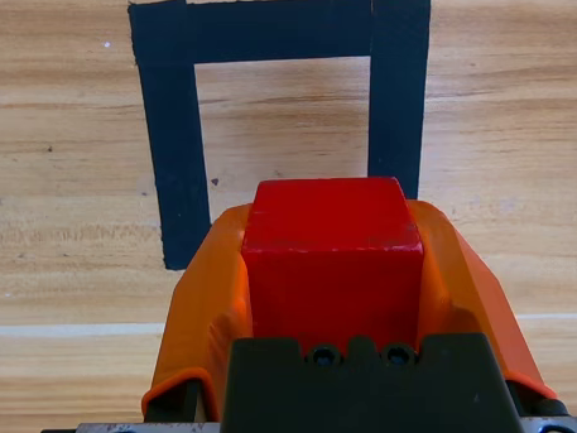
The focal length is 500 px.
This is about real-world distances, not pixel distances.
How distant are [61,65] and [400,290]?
0.467 ft

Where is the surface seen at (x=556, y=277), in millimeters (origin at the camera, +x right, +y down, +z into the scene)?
(112, 25, 207)

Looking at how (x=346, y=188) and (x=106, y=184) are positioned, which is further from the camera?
(x=106, y=184)

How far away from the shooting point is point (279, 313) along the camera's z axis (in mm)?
118

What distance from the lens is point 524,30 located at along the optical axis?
167 millimetres

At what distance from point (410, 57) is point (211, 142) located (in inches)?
3.09

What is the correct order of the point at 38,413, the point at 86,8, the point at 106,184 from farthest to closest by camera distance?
the point at 38,413 → the point at 106,184 → the point at 86,8

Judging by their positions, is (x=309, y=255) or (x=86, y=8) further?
(x=86, y=8)

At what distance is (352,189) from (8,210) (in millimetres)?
146

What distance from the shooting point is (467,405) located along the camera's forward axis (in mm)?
70

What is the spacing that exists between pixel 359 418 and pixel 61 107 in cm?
16.1

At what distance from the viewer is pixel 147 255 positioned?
0.206 meters

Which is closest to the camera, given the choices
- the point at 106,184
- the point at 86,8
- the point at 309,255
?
the point at 309,255

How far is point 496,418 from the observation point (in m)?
0.068

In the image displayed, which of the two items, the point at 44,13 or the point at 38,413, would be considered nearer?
the point at 44,13

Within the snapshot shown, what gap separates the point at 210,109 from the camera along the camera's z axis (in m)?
0.181

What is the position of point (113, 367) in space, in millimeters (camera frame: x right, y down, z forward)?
(-80, 69, 231)

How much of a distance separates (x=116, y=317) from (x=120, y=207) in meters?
0.053

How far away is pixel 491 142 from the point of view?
7.22 inches

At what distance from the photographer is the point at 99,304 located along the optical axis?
21.7 cm

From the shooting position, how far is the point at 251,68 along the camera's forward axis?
17.5 centimetres

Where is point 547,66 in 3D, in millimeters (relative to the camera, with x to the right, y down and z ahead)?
(92, -53, 172)
